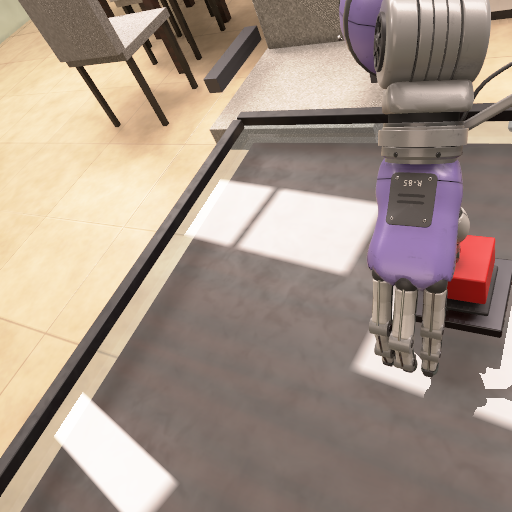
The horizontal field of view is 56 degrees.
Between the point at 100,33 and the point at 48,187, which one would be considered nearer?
the point at 100,33

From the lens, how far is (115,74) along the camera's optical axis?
3549 mm

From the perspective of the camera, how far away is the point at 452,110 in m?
0.340

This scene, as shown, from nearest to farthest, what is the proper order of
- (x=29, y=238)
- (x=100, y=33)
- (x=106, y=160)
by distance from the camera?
1. (x=100, y=33)
2. (x=29, y=238)
3. (x=106, y=160)

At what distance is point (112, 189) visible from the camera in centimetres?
252.8

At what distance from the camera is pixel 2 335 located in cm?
207.1

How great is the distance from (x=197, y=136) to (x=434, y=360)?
2352 mm

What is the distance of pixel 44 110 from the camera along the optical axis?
357.5 centimetres

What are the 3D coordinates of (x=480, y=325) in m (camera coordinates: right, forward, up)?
(0.222, 0.472, -0.069)

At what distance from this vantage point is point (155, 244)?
0.761 m

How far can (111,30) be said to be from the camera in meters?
2.337

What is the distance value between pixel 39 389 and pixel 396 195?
1.788 m

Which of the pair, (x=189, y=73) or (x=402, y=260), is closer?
(x=402, y=260)

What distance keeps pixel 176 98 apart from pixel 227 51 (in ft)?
4.973

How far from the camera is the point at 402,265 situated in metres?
0.359

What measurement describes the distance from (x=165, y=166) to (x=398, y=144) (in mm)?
2252

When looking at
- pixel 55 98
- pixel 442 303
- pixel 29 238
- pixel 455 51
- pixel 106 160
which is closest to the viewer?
pixel 455 51

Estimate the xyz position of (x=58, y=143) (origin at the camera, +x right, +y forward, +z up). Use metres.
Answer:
(-1.291, 3.122, 0.735)

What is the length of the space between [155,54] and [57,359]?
2.524 metres

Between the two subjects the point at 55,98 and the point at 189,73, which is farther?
the point at 55,98

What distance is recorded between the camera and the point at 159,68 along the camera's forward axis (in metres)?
3.340

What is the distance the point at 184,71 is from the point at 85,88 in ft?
3.656

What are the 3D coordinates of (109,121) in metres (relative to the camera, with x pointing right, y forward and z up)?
(-0.942, 3.071, 0.865)
